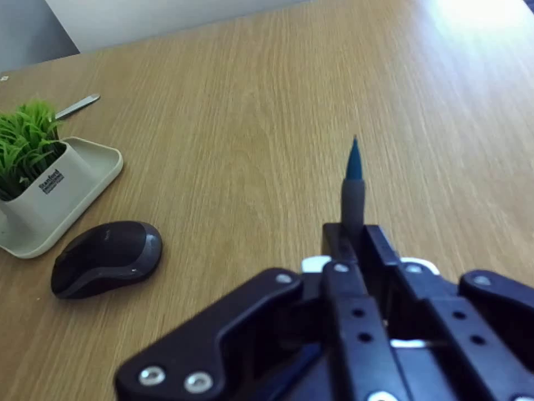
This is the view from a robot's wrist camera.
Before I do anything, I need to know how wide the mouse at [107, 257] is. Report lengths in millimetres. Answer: 54 mm
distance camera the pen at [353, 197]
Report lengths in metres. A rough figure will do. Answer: 0.16 m
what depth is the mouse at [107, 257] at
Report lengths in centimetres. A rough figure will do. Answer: 32 cm
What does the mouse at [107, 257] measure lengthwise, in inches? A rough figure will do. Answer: 4 in
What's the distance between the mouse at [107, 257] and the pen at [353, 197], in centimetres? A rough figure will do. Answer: 23 cm
